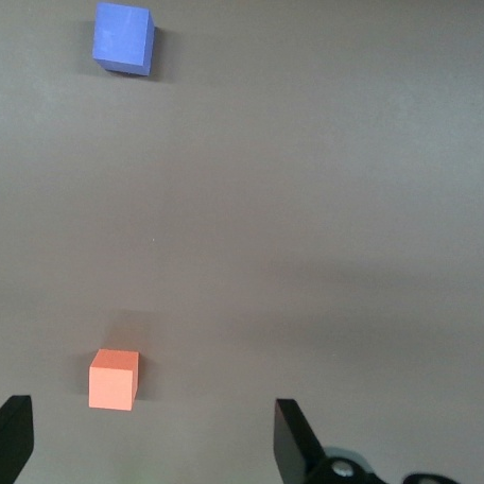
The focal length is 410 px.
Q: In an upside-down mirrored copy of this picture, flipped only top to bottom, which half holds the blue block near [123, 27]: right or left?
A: Left
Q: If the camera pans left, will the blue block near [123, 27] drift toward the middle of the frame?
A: Yes
